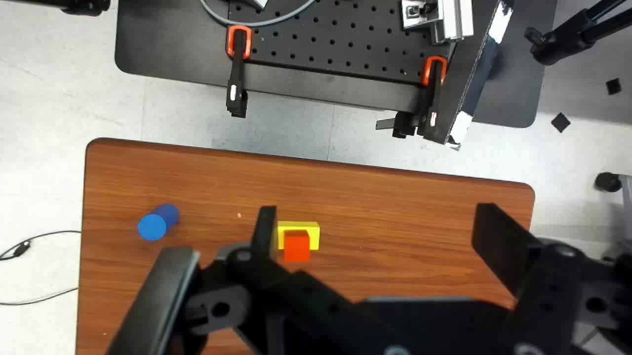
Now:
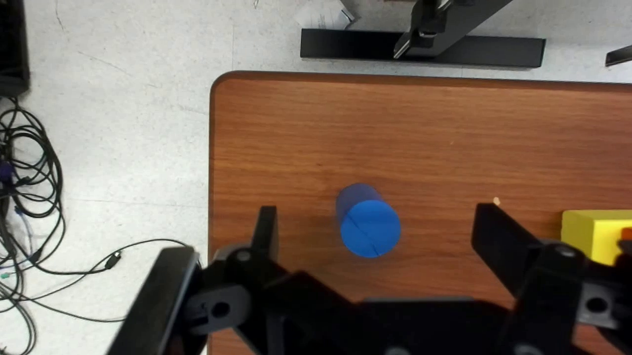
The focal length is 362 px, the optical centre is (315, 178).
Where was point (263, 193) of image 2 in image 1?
[113, 206]
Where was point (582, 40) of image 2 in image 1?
hidden
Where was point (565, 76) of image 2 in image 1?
hidden
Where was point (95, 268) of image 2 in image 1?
[3, 255]
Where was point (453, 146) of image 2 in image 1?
[218, 186]
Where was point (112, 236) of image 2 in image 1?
[22, 227]
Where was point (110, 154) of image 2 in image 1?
[25, 153]
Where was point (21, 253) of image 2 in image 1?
out of view
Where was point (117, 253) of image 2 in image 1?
[27, 242]
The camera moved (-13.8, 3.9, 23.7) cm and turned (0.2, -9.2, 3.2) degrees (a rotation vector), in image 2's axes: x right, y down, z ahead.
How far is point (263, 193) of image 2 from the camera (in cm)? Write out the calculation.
Match in image 1: (113, 206)
Lens distortion: small
Without the rotation = (113, 206) rotated by (-0.2, 9.2, -3.2) degrees = (185, 214)
Shift in x = 185 - 263 = -78 px
Pixels from centre = 185 - 315 = -130 px
Depth = (focal length × move right - pixels from centre × move ahead) / shift = (362 × (-13.8) - (-130) × 23.7) / (-78) = (-4995.6 - (-3081)) / (-78) = -1914.6 / (-78) = 24.5 cm
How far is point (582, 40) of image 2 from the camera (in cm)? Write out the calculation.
Match in image 1: hidden, so can't triangulate
Estimated depth ≈ 88.3 cm
